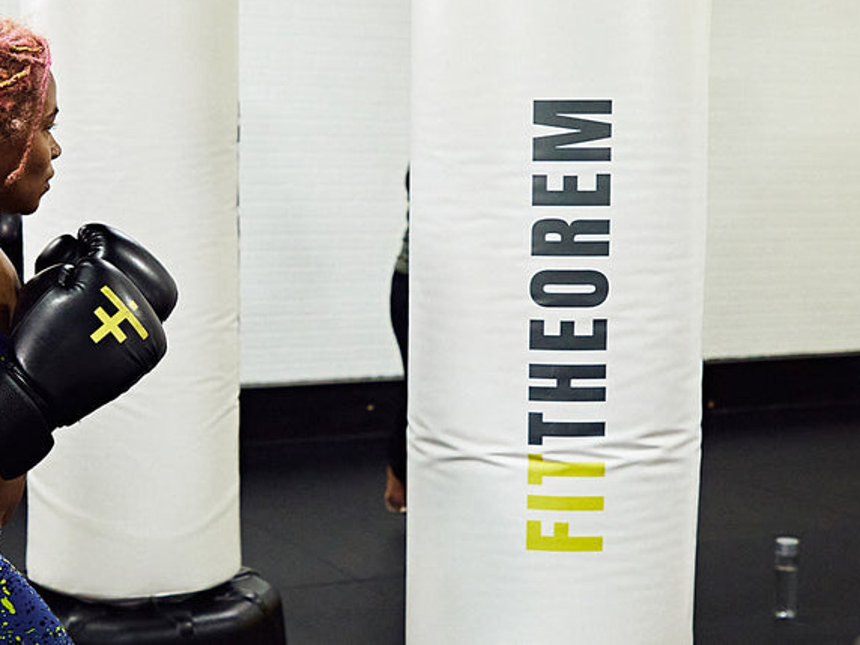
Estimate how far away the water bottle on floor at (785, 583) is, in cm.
382.4
